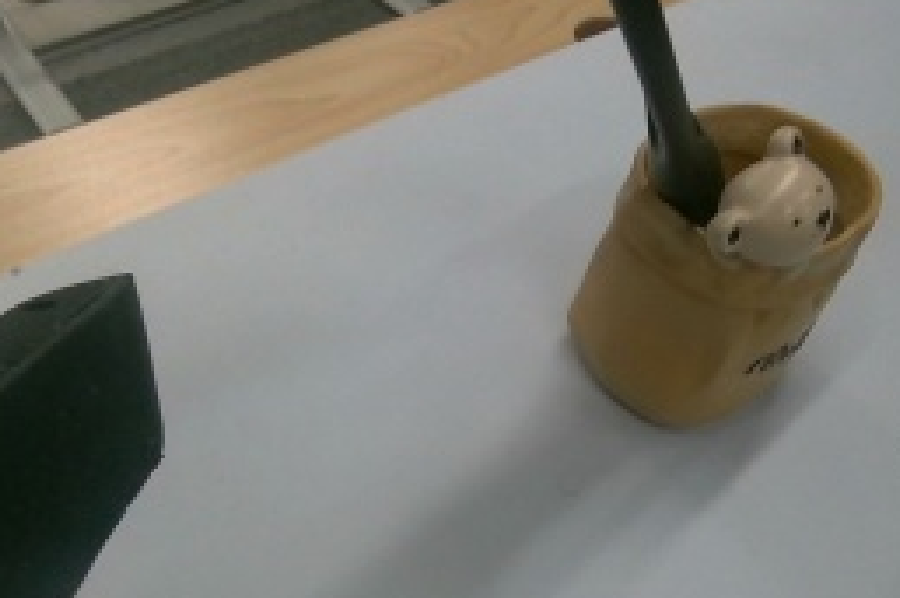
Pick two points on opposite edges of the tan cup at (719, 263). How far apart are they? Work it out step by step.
Actual size: about 6.9 cm
Endpoints: (616, 208), (816, 316)
Size in the image = sqrt((816 - 616)^2 + (316 - 208)^2) = 227 px
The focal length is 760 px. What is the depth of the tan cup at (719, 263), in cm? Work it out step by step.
Depth = focal length * actual size / size in the image = 760 * 6.9 / 227 = 23.1 cm
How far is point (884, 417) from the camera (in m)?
0.271
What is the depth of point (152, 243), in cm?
29.1
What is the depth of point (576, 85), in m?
0.381
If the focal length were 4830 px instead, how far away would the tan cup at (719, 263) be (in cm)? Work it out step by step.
Depth = focal length * actual size / size in the image = 4830 * 6.9 / 227 = 146.8 cm
